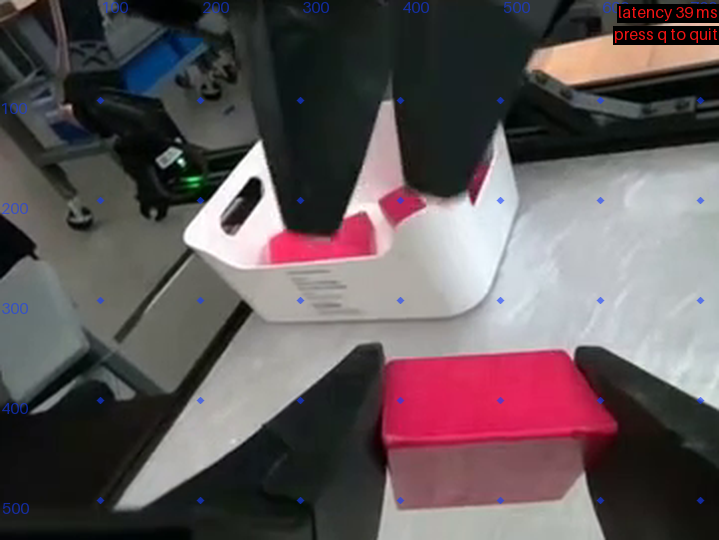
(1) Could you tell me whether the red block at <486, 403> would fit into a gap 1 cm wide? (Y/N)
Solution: N.
